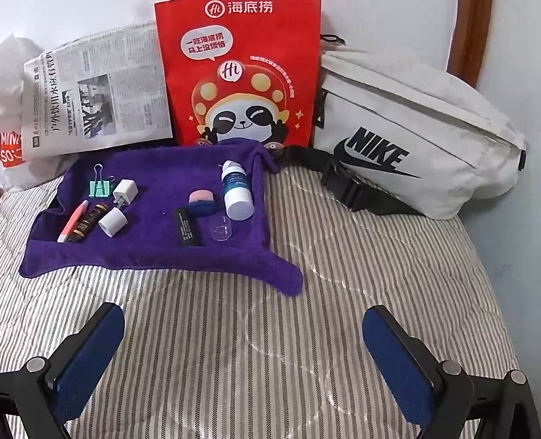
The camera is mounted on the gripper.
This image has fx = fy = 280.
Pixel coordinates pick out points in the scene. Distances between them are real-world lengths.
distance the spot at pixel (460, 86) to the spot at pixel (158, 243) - 17.8 inches
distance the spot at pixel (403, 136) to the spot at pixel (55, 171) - 24.1 inches
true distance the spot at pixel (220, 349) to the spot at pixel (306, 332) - 3.5 inches
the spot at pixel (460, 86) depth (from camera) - 10.8 inches
